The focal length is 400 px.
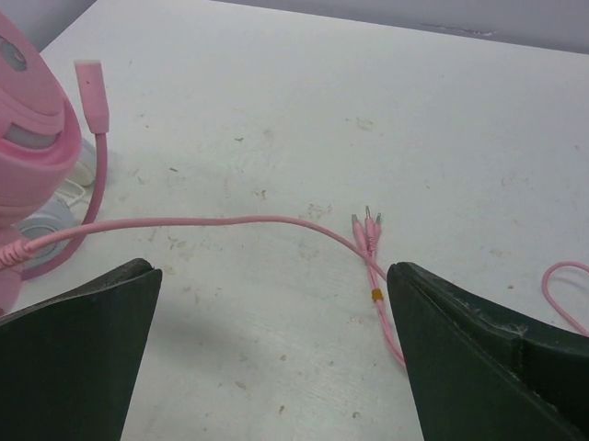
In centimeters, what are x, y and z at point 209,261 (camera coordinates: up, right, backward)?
(-4.4, -9.1, -42.5)

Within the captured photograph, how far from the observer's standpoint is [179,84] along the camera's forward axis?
58.9 cm

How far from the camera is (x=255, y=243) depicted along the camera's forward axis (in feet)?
1.41

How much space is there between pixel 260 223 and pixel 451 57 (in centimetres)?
35.7

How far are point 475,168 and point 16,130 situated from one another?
1.427 feet

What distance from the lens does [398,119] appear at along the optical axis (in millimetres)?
502

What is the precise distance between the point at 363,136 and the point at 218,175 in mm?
184

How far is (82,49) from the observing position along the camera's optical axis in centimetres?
67.2

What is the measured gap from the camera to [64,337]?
3.32 inches

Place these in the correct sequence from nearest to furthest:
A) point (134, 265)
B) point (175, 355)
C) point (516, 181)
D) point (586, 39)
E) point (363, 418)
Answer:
point (134, 265), point (363, 418), point (175, 355), point (516, 181), point (586, 39)

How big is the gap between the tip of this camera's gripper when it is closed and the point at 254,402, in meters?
0.24

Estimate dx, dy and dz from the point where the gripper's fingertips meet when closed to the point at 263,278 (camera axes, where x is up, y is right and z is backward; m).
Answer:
(-0.042, -0.023, -0.258)

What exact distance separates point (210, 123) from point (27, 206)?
15.84 inches

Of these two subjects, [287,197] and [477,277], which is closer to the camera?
[477,277]

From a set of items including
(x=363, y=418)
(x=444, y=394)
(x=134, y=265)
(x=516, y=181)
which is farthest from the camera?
(x=516, y=181)

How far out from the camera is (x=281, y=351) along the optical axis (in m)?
0.37

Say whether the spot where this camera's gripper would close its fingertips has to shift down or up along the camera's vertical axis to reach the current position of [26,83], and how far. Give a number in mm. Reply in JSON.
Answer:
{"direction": "up", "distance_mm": 70}

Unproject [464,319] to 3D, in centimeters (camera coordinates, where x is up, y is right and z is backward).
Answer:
(-2.2, 3.8, -9.1)

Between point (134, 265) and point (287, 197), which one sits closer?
point (134, 265)

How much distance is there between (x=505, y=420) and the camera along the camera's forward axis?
0.08 m

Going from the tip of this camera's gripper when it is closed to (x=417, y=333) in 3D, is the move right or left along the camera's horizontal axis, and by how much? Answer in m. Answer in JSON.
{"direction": "right", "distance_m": 0.045}

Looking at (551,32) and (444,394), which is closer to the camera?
(444,394)

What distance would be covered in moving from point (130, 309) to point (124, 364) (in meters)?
0.02

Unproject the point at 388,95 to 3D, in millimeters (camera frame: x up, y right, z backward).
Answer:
(165, 123, -527)

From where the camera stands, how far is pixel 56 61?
0.66 metres

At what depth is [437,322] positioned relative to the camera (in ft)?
0.35

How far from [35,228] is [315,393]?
32.6 centimetres
